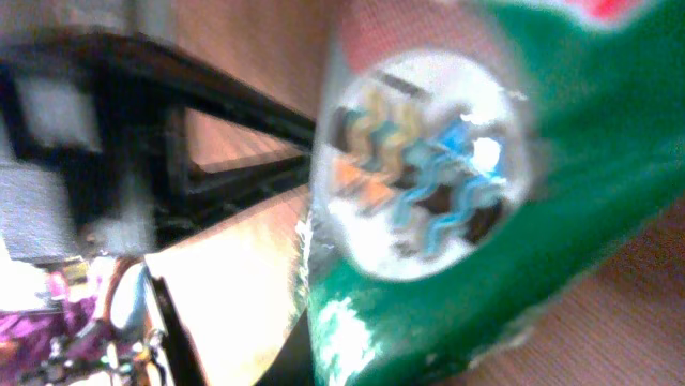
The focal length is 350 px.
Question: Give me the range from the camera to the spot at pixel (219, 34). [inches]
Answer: 9.9

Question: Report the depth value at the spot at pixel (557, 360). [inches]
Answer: 3.6

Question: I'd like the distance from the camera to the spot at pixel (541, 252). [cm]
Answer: 7.0

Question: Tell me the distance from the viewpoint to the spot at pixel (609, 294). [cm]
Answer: 8.1

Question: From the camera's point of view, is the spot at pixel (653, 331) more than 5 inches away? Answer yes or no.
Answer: No.

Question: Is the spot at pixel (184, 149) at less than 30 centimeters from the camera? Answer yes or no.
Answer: Yes.

